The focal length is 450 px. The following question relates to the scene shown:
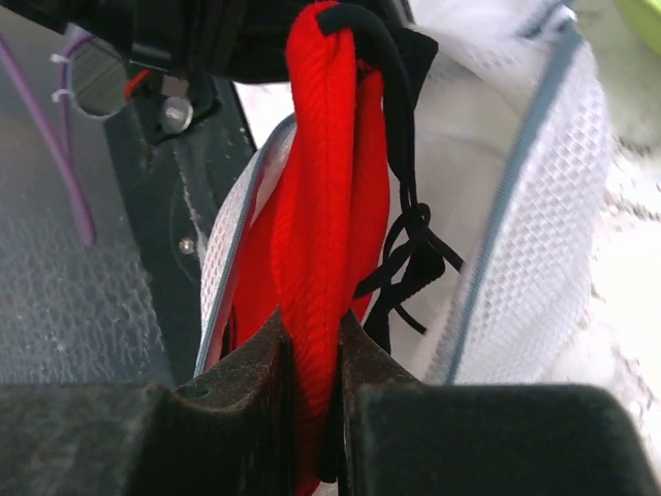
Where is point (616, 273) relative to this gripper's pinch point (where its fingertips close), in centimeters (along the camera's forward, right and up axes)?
(7.8, 15.2, 0.6)

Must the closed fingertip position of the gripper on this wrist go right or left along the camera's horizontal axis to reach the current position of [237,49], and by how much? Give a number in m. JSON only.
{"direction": "left", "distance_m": 0.024}

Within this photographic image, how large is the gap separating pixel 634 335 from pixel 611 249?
0.146ft

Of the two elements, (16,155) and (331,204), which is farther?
(16,155)

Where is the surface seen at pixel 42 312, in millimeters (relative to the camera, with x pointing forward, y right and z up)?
(401, -258, -58)

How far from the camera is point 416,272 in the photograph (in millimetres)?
162

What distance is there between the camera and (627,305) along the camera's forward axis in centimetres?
22.4

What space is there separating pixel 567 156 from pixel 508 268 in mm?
39

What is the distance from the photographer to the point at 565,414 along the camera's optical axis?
1.27 inches

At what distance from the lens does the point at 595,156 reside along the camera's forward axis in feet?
0.47

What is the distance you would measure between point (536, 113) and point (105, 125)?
1.173ft

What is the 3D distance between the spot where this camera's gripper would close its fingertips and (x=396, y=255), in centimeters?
3.2

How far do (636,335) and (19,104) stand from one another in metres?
0.53

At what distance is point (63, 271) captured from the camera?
1.288 feet

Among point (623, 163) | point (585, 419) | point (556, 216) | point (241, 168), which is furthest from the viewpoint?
point (241, 168)

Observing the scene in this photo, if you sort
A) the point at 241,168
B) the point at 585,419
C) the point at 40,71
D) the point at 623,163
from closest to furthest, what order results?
the point at 585,419 → the point at 623,163 → the point at 241,168 → the point at 40,71

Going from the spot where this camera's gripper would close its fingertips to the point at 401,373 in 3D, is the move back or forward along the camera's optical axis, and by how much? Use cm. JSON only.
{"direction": "back", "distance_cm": 6.4}

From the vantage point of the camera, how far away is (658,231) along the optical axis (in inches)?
8.67

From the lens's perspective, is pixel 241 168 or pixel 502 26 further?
pixel 241 168

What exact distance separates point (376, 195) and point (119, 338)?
31.5cm

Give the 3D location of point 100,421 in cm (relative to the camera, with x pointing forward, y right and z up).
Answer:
(3.3, -1.7, -1.3)

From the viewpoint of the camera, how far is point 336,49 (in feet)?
0.32

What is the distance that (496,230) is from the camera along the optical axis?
128 millimetres

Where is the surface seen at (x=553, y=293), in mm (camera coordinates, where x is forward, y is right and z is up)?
(159, 80, -16)

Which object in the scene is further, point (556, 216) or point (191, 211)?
point (191, 211)

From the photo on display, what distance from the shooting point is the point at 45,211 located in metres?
0.41
